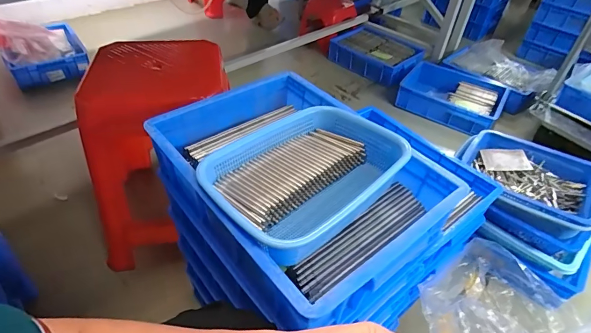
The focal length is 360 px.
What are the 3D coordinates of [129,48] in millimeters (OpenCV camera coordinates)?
(-371, -262, 797)

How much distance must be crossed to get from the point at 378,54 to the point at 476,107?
0.513 metres

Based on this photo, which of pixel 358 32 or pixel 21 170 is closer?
pixel 21 170

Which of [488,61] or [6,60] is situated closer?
[6,60]

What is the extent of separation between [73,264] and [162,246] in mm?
355

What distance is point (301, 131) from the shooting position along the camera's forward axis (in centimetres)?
60.9

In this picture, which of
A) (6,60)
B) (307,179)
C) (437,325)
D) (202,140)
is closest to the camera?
(307,179)

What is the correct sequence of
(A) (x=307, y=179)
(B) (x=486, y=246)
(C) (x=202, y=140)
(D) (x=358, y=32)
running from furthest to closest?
(D) (x=358, y=32) > (B) (x=486, y=246) > (C) (x=202, y=140) > (A) (x=307, y=179)

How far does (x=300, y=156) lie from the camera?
1.891 ft

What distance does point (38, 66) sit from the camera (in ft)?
4.408

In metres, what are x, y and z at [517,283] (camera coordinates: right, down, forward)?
(0.551, 0.290, 0.887)

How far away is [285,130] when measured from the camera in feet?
1.938

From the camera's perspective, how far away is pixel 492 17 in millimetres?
2072

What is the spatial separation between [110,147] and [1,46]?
106.7cm

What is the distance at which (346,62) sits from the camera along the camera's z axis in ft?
5.701

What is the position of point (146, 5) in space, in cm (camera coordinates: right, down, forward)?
(-80.4, -86.7, 192.6)

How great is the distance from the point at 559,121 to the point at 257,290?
1345mm

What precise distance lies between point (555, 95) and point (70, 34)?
6.262 ft

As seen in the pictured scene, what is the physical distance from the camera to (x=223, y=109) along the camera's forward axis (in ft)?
2.087

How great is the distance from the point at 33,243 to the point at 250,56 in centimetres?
101.8

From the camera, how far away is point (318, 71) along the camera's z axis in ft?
5.823

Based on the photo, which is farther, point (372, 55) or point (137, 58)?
point (372, 55)

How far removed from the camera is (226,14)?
2.017m
